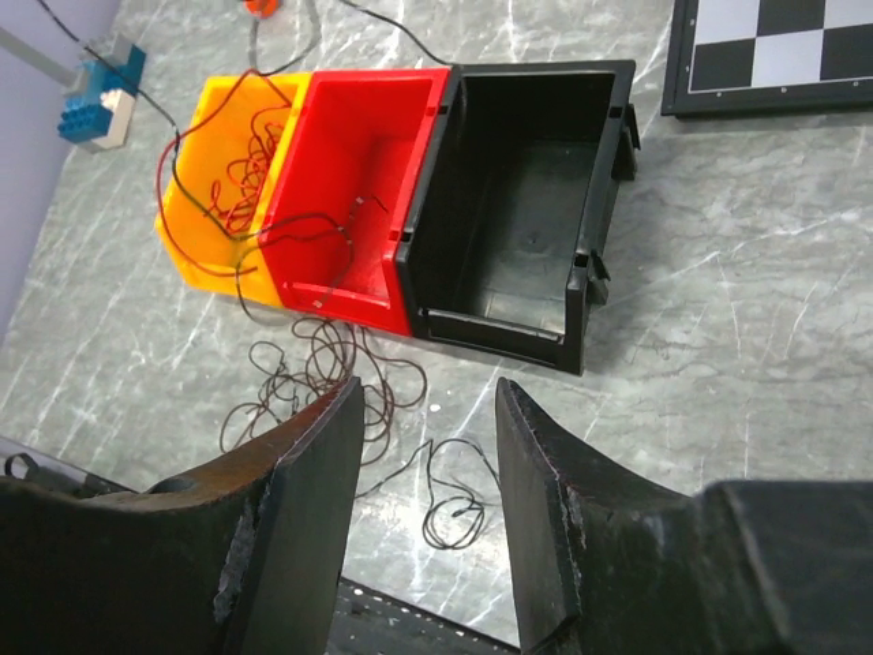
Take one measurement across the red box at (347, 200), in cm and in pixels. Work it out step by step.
Actual size ≈ 18.1 cm
Edges: (330, 317), (366, 71)
Size in pixels = √((366 - 330)² + (317 - 71)²) = 249 px
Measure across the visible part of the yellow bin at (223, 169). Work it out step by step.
Actual size ≈ 17.8 cm
Edges: (215, 291), (241, 82)
Size in pixels = √((241 - 215)² + (291 - 82)²) = 211 px
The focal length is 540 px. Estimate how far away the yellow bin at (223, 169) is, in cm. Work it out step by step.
Distance from the camera = focal length × actual size / size in pixels = 540 × 17.8 / 211 = 45.6 cm
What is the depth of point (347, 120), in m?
0.436
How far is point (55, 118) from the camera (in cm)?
70.1
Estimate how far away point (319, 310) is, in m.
0.413
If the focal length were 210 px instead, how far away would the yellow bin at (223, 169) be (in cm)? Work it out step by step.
Distance from the camera = focal length × actual size / size in pixels = 210 × 17.8 / 211 = 17.7 cm
